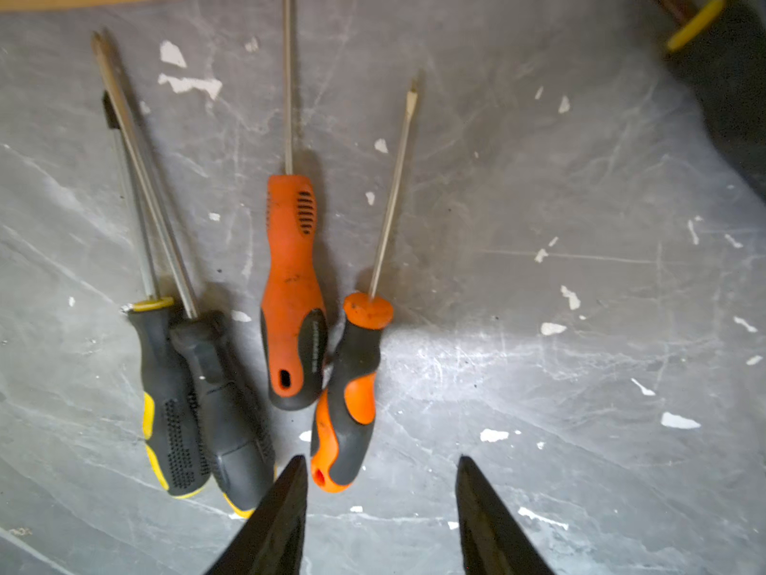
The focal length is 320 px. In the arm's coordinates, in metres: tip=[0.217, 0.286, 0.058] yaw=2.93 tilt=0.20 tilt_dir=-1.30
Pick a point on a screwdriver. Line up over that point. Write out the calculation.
Screwdriver: pixel (345, 410)
Where the gripper would land: (382, 368)
Error right in the image ≈ -0.014 m
Error up in the image ≈ -0.007 m
Image right, in the arm's axes = (cos(yaw), sin(yaw)) = (cos(2.93), sin(2.93)) = (-0.978, 0.210)
Image up, in the arm's axes = (-sin(yaw), cos(yaw)) = (-0.210, -0.978)
Move = error right × image right + error up × image up = -0.014 × (-0.978, 0.210) + (-0.007) × (-0.210, -0.978) = (0.015, 0.004) m
Goal = tip + move = (0.217, 0.286) + (0.015, 0.004) = (0.232, 0.290) m
Distance to move = √(0.015² + 0.004²) = 0.016 m
Lined up already (within 0.02 m)? 0.016 < 0.02, so yes
